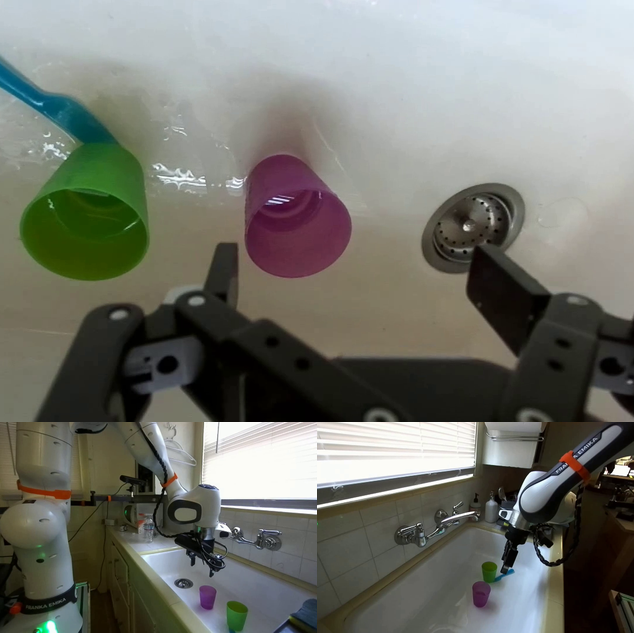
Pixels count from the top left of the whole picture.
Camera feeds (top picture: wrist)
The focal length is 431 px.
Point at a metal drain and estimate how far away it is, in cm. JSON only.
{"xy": [472, 226], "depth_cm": 43.6}
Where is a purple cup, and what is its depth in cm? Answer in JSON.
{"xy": [295, 234], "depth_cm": 34.3}
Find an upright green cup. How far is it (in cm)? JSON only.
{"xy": [84, 234], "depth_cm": 31.8}
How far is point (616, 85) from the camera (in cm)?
37.2
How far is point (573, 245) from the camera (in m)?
0.443
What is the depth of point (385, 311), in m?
0.481
